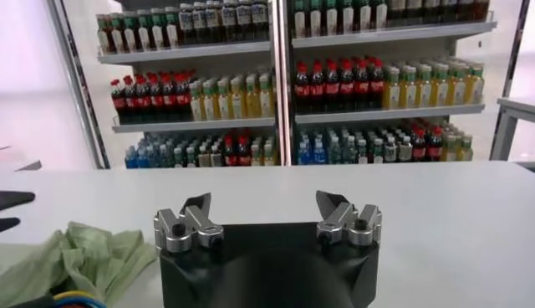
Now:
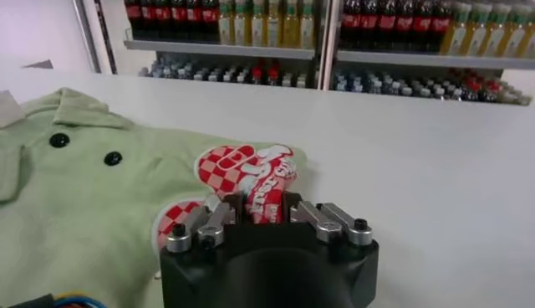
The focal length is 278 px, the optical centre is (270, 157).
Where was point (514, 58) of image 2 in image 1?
[446, 106]
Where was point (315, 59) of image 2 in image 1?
[276, 125]
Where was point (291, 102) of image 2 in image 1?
[208, 181]
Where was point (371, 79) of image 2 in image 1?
[330, 134]
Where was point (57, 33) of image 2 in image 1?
[59, 122]
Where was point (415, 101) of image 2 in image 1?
[305, 169]
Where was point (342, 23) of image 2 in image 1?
[295, 94]
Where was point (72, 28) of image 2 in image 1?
[72, 117]
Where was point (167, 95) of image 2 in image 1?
[116, 185]
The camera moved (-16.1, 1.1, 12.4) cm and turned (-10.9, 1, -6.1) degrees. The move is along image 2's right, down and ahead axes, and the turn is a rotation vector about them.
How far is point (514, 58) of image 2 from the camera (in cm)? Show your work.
Same point in image 1: (446, 106)
Lens distortion: small
Without the rotation = (446, 106) rotated by (10.9, -1, 6.1) degrees = (455, 70)
Parallax in x = 455 - 514 = -59 px
Pixels from centre = 455 - 270 = 185 px
Depth = (focal length · move right - pixels from centre · move ahead) / parallax = (278 · (-16.1) - 185 · 12.4) / (-59) = (-4475.8 - 2294) / (-59) = -6769.8 / (-59) = 114.7 cm
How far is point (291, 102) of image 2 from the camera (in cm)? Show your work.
Same point in image 1: (208, 181)
Lens distortion: small
Without the rotation = (208, 181) rotated by (10.9, -1, 6.1) degrees = (203, 121)
Parallax in x = 203 - 291 = -88 px
Pixels from centre = 203 - 270 = -67 px
Depth = (focal length · move right - pixels from centre · move ahead) / parallax = (278 · (-16.1) - (-67) · 12.4) / (-88) = (-4475.8 - (-830.8)) / (-88) = -3645 / (-88) = 41.4 cm
